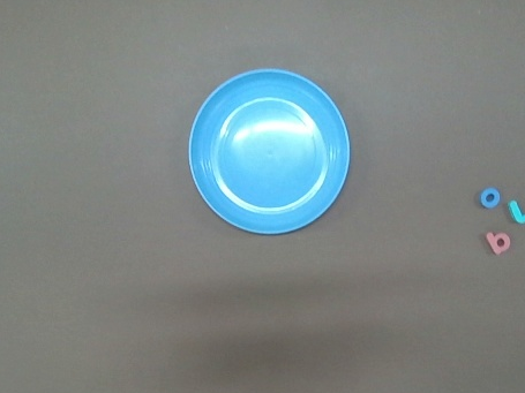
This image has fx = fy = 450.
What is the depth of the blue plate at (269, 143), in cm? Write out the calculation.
Actual span ≈ 19.8 cm
Edges: (269, 69), (269, 233)
Span in the image = 233 − 69 = 164 px
Depth = focal length × actual span / span in the image = 450 × 19.8 / 164 = 54.3 cm
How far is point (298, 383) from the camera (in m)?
0.63
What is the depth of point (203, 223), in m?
0.59
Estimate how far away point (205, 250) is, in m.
0.60
